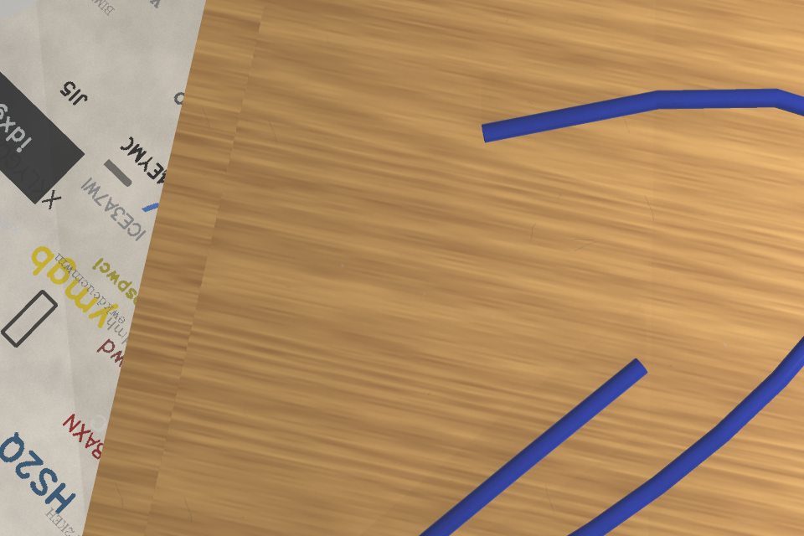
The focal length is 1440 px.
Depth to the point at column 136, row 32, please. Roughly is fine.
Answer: approx. 36 inches
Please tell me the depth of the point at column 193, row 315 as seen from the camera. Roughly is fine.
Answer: approx. 15 inches
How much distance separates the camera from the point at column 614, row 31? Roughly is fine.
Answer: approx. 15 inches
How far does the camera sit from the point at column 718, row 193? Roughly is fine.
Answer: approx. 15 inches
